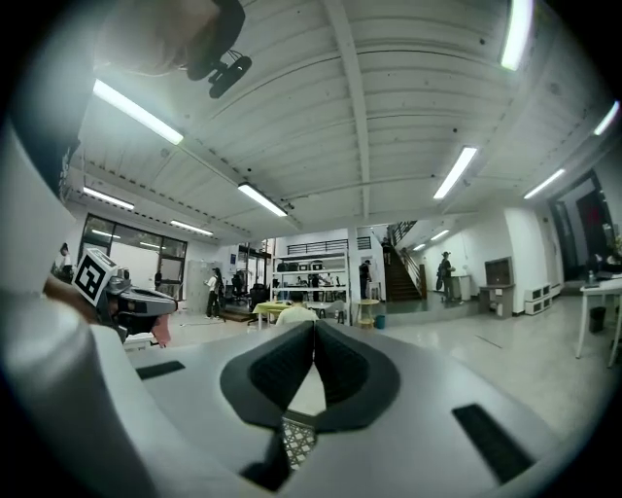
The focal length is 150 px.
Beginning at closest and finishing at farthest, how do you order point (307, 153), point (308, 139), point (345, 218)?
point (308, 139)
point (307, 153)
point (345, 218)

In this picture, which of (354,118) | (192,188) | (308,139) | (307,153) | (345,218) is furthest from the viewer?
(345,218)

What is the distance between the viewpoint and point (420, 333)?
7.574 ft

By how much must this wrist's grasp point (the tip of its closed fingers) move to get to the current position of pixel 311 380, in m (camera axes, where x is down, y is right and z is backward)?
(1.466, -0.027, -1.277)

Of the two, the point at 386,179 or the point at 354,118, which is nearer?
the point at 354,118

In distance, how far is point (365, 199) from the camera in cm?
268.6

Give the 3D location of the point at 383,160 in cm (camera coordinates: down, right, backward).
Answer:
(-134.4, 103.4, -188.5)

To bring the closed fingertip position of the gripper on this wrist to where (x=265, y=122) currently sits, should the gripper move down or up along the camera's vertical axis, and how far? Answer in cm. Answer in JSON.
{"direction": "up", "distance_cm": 149.4}

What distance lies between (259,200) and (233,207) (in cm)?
129.7

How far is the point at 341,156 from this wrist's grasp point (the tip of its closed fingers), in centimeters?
227.9

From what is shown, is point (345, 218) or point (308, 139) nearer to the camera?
point (308, 139)

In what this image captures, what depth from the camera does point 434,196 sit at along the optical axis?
1986 mm

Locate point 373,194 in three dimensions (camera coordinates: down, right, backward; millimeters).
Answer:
(-1155, 1211, -2774)

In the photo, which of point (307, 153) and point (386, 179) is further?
point (386, 179)

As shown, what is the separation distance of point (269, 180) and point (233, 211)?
5.097 ft

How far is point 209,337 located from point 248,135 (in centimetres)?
361.7

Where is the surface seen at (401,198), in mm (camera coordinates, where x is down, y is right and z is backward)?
(-1145, 1936, -2876)

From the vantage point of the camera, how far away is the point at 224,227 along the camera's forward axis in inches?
150.65

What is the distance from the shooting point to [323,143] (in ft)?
5.423

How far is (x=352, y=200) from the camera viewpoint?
3088 millimetres

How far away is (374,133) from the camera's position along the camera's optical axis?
144.9 centimetres

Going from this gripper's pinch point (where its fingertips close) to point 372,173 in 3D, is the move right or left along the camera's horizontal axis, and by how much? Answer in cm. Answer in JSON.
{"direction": "right", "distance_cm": 97.4}

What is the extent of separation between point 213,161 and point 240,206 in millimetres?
1535

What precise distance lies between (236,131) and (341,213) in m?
2.918

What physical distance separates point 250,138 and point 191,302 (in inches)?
202.23

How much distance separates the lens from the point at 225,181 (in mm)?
2204

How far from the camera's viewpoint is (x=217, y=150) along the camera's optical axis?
154.9cm
